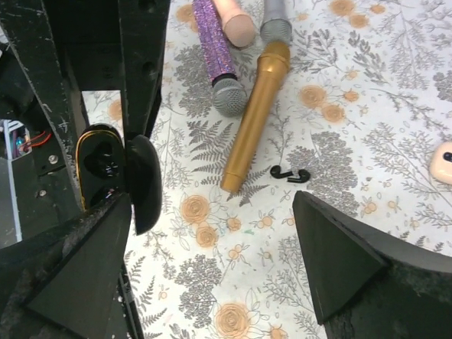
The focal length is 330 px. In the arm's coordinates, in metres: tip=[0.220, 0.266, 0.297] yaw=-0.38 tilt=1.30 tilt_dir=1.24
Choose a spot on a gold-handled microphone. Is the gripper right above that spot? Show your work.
Gold-handled microphone: at (274, 57)
Where the gripper would land: (253, 269)
Error right in the picture: about 0.048 m
Error up in the picture: about 0.284 m
Picture right, in the arm's axes = (cos(yaw), sin(yaw)) = (cos(-0.38), sin(-0.38)) = (0.929, -0.371)
Picture up, in the arm's axes = (-sin(yaw), cos(yaw)) = (0.371, 0.929)
Move = error right * picture right + error up * picture up = 0.048 * (0.929, -0.371) + 0.284 * (0.371, 0.929) = (0.150, 0.246) m
New position = tip + move = (0.220, 0.266) + (0.150, 0.246) = (0.370, 0.512) m
Distance to move = sqrt(0.150^2 + 0.246^2) = 0.288 m
Lined up (within 0.02 m)? 0.288 >= 0.02, so no
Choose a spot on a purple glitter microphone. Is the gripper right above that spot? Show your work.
Purple glitter microphone: at (229, 93)
Where the gripper would land: (253, 269)
Error right in the picture: about -0.018 m
Error up in the picture: about 0.228 m
Picture right, in the arm's axes = (cos(yaw), sin(yaw)) = (cos(-0.38), sin(-0.38)) = (0.929, -0.371)
Picture up, in the arm's axes = (-sin(yaw), cos(yaw)) = (0.371, 0.929)
Move = error right * picture right + error up * picture up = -0.018 * (0.929, -0.371) + 0.228 * (0.371, 0.929) = (0.068, 0.218) m
New position = tip + move = (0.220, 0.266) + (0.068, 0.218) = (0.288, 0.484) m
Distance to move = sqrt(0.068^2 + 0.218^2) = 0.228 m
Lined up (within 0.02 m)? 0.228 >= 0.02, so no
